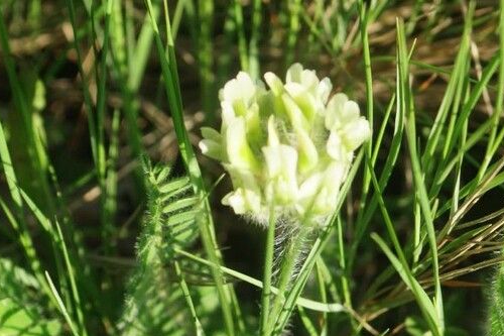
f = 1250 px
Prompt: Please work out how wide the flower cluster is. Tell me briefly.
Response: roughly 3.5cm

Prompt: Could you estimate how far the flower cluster is from the camera? Tell me briefly.
Response: Its depth is about 26.4cm.

Prompt: What's the camera depth reading for the fern-like leaflet at 157,269? Tell me briefly.
Response: About 30.7cm.

